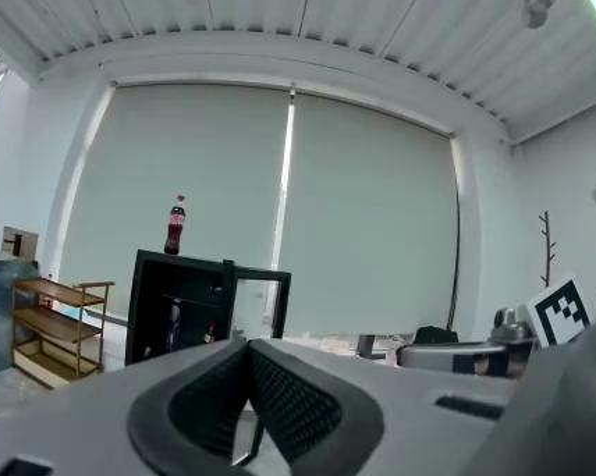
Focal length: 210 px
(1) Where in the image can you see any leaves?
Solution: Not in the image
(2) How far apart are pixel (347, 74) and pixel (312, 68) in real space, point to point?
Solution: 0.32 meters
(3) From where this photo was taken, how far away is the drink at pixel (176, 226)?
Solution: 0.73 meters
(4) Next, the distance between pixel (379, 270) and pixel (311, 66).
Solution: 1.83 meters
